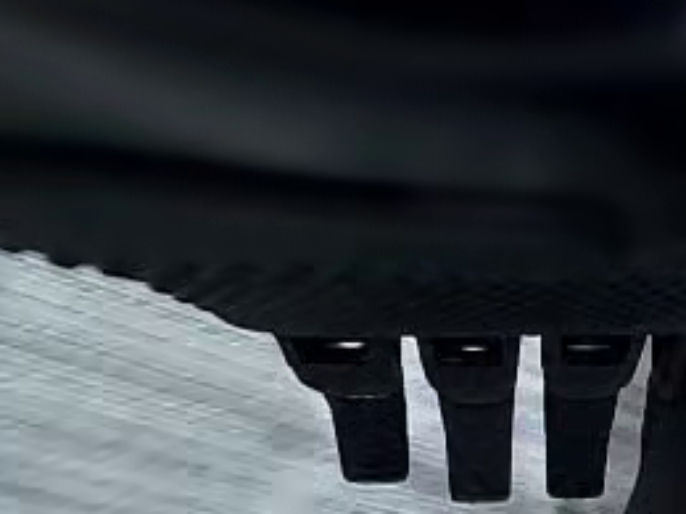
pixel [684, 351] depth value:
8.4 centimetres.
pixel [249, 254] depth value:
7.3 centimetres.
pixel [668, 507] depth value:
6.5 centimetres.
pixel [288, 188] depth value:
6.3 centimetres.
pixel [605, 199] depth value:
5.7 centimetres.
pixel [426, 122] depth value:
5.5 centimetres.
